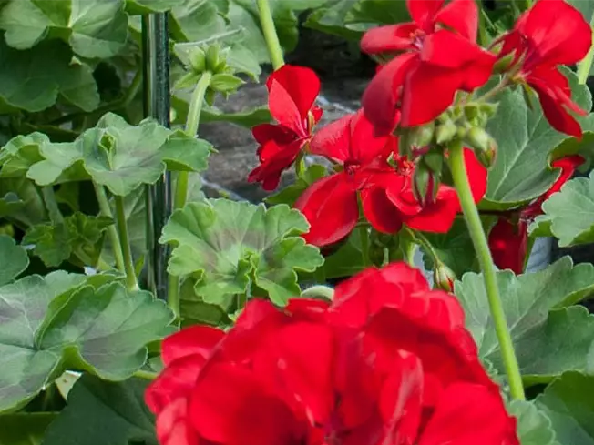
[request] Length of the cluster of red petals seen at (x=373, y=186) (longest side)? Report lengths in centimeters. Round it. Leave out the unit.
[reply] 6
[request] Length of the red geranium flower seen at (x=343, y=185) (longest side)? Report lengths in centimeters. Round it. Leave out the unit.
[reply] 5
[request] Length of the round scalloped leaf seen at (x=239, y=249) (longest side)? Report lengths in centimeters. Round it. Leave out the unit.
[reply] 6
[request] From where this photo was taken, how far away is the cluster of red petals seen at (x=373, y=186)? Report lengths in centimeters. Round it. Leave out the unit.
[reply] 65
